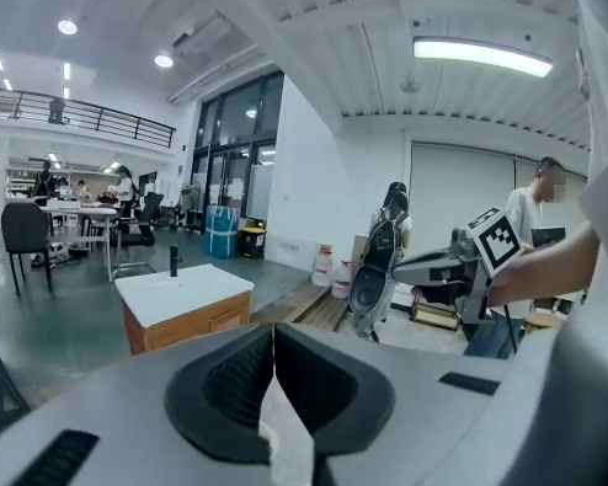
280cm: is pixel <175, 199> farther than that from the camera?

Yes

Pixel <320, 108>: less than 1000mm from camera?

No

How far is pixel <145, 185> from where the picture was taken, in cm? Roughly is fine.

Approximately 504cm

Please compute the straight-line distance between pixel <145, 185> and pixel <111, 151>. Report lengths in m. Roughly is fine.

Approximately 1.83m

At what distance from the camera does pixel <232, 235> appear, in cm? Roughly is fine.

Approximately 307cm

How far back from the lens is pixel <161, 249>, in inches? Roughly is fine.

Approximately 110in

